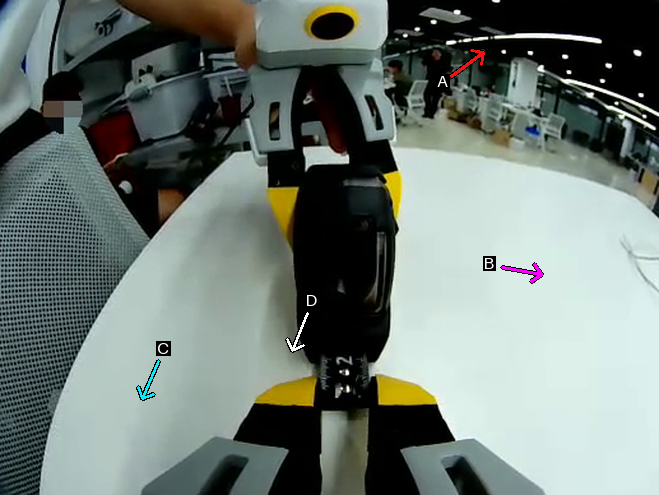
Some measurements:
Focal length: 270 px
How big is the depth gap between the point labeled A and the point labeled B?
129.3 inches.

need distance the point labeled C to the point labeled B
12.3 inches.

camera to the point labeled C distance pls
4.5 inches.

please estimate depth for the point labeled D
6.1 inches.

